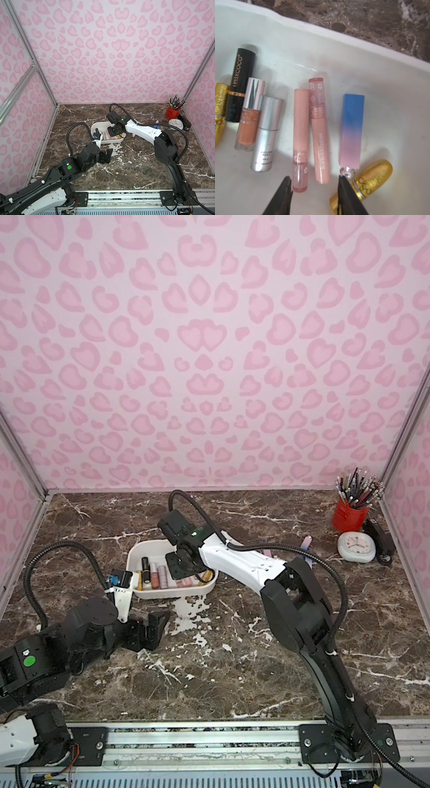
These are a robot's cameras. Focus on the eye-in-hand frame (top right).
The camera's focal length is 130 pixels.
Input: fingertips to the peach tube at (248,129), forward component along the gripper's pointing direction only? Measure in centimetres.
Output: Estimated 5.2 cm.
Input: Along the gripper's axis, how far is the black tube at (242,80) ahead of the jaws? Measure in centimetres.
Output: About 7.8 cm, forward only.
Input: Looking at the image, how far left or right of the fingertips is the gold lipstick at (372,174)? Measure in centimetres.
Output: 5.9 cm to the right to line up with the gold lipstick at (372,174).
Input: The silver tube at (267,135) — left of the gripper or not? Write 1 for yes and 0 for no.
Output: 1
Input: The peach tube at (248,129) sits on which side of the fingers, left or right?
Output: Left!
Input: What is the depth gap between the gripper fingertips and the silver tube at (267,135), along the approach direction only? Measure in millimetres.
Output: 46 mm from the fingertips.
